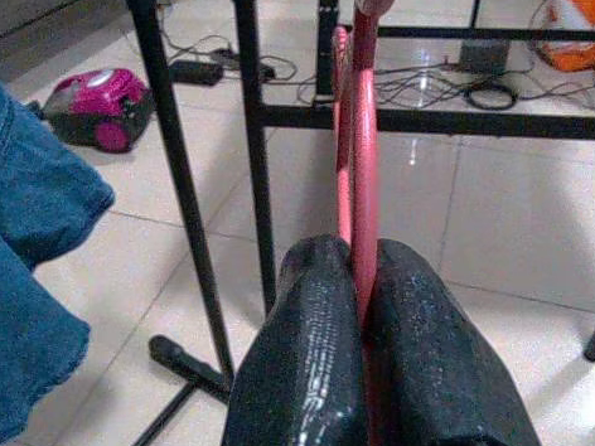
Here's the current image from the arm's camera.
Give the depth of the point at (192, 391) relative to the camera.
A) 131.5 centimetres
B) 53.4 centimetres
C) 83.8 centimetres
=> C
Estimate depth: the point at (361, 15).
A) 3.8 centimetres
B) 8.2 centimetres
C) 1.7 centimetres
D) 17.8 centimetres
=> B
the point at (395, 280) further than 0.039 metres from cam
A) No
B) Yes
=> B
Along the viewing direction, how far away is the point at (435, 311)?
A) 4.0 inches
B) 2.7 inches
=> B
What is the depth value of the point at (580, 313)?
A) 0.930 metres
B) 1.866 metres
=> A
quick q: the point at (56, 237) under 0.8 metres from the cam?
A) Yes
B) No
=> A
